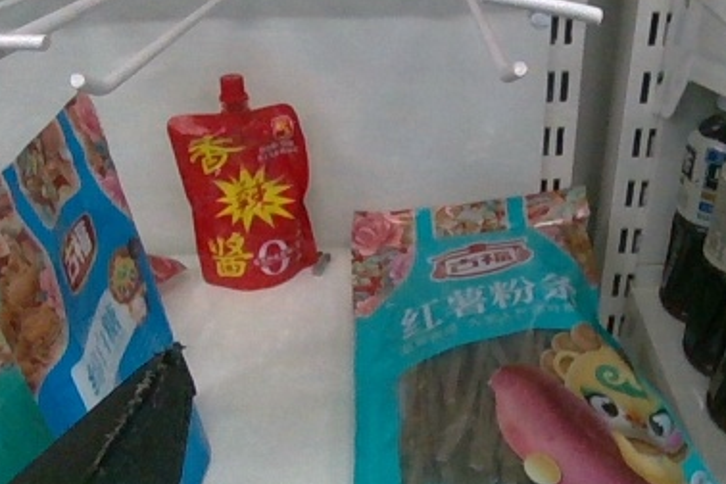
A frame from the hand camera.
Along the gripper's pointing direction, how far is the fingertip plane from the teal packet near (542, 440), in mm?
223 mm
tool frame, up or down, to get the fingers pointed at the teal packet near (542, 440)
down
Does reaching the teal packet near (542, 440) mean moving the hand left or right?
right
